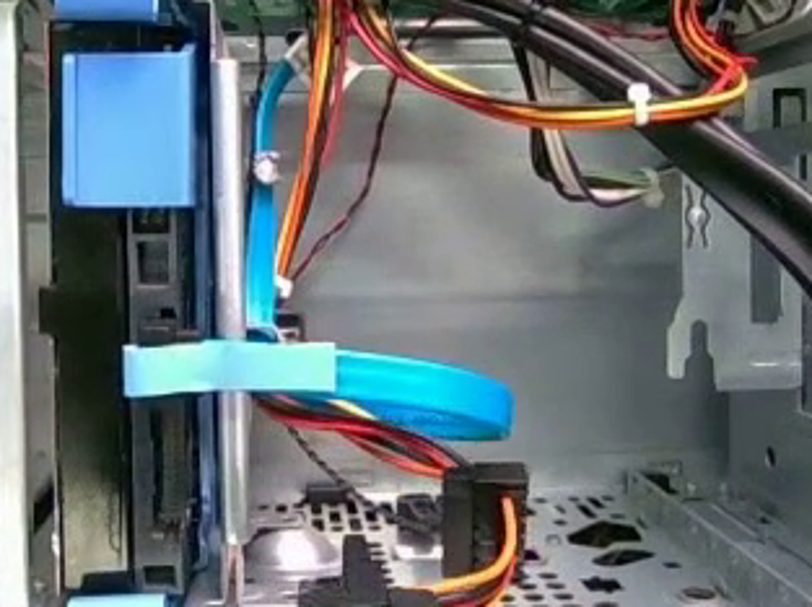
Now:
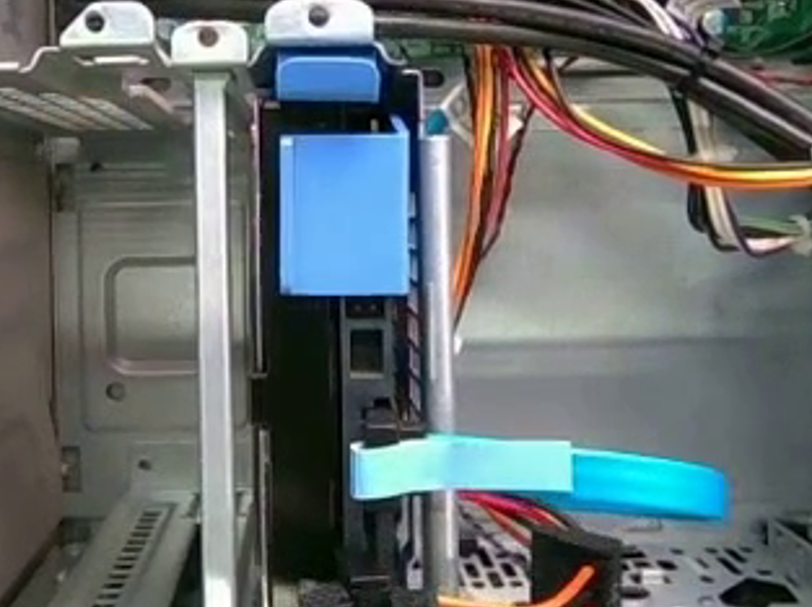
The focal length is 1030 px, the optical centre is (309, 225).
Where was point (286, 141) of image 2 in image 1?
[68, 58]
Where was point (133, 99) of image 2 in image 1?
out of view
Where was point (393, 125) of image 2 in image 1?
[183, 48]
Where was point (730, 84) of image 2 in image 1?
[559, 31]
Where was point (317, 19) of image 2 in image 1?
out of view
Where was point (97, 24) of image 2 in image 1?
out of view
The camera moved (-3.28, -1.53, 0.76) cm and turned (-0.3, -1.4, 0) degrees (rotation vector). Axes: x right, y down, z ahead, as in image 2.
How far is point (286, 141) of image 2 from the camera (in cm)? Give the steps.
In image 1: (68, 58)
Lens distortion: small
With the camera's turn undone = (68, 58) rotated by (0.3, 1.4, 0) degrees = (94, 53)
Parallax in x = 94 − 286 = -192 px
Pixels from centre = 94 − 309 = -215 px
Depth = (focal length × move right − pixels from centre × move ahead) / parallax = (1030 × (-3.28) − (-215) × 0.76) / (-192) = (-3378.4 − (-163.4)) / (-192) = -3215 / (-192) = 16.7 cm
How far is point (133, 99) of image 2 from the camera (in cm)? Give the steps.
In image 1: out of view, so can't triangulate
Depth by eye ≈ 22.4 cm
